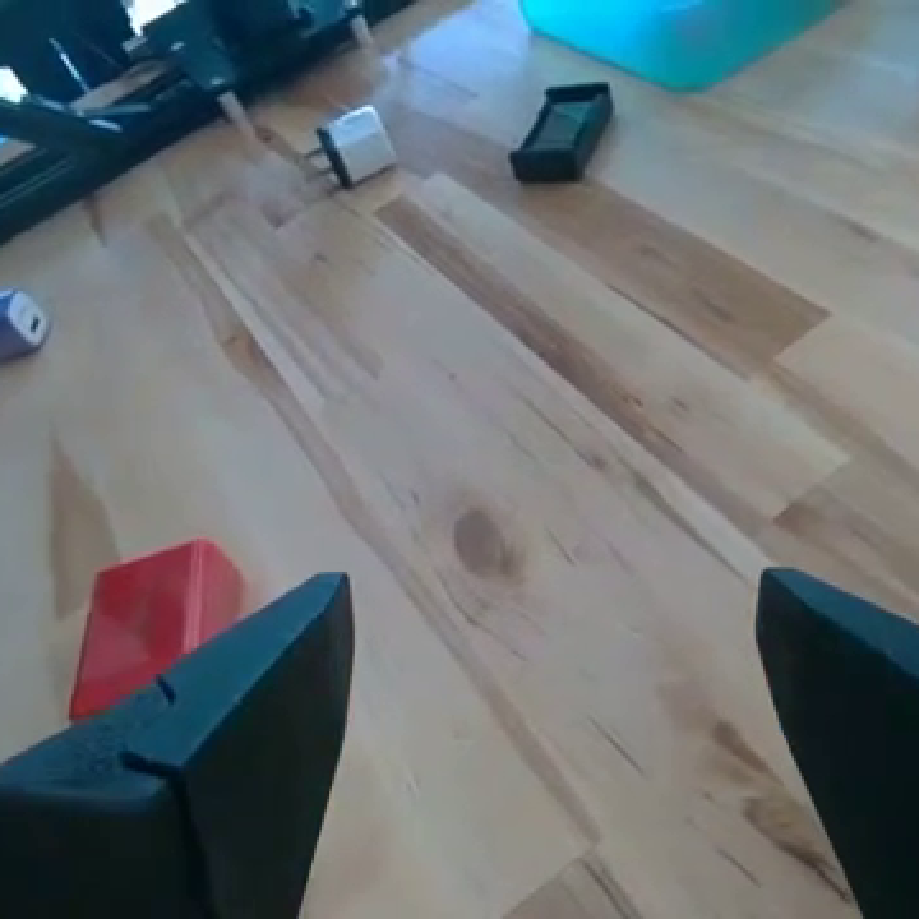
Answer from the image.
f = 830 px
What's the depth of the red block at (167, 598) in this frame, in cm?
Answer:
27.5
To get my fingers lined up with the red block at (167, 598), which way and how far do I move sideways, in cm? Positive means left.
Answer:
+12.0
